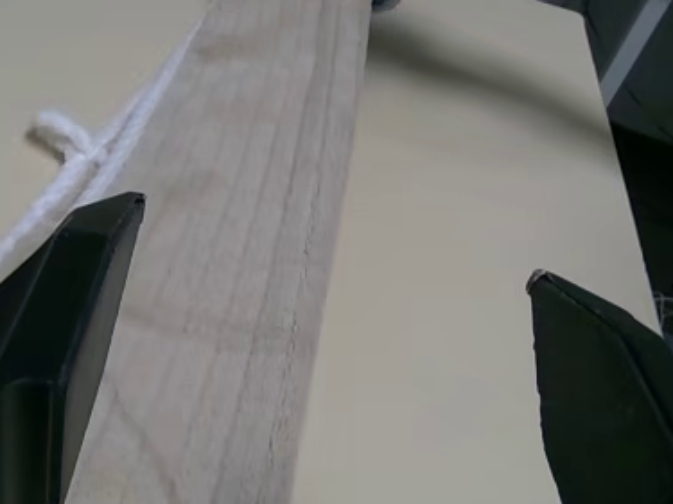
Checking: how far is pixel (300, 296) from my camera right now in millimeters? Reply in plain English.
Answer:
The depth is 282mm.
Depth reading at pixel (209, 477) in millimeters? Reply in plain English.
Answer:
Pixel (209, 477) sits about 216mm away.
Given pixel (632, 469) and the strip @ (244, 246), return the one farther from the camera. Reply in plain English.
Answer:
The strip @ (244, 246), by depth.
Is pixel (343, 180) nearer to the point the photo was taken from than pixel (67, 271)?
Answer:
nope
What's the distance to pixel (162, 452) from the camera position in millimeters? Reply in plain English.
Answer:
Estimated at 218mm.
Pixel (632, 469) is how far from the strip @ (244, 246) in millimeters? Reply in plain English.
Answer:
About 214mm apart.
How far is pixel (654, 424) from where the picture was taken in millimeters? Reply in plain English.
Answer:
Maybe 90mm.
